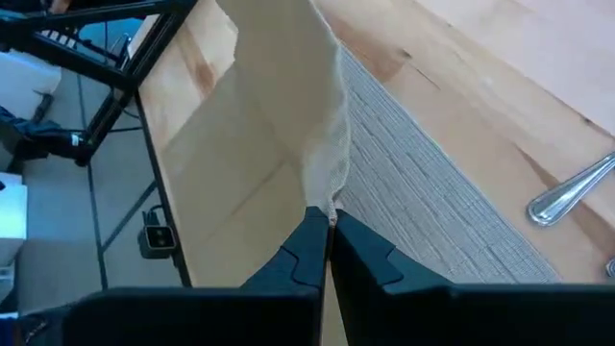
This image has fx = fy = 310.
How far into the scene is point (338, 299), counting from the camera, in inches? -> Roughly 3.6 in from the viewpoint.
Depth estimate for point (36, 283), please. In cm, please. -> About 315.1 cm from the camera.
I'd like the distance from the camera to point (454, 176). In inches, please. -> The camera is 11.3 in from point (454, 176).
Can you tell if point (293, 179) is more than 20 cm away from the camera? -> yes
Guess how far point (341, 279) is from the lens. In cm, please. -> Roughly 8.6 cm.
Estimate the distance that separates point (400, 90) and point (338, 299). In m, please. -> About 0.291 m, straight-line.
